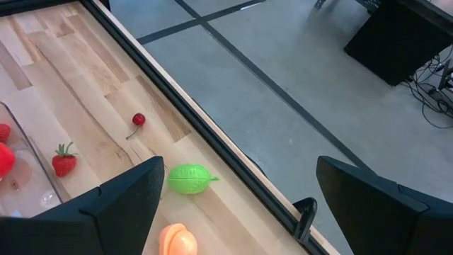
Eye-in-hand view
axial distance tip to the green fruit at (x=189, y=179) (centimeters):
21
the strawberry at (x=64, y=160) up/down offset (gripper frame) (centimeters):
down 11
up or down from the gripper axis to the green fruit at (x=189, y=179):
down
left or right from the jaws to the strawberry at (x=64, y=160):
left
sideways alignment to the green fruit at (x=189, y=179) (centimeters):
left 7
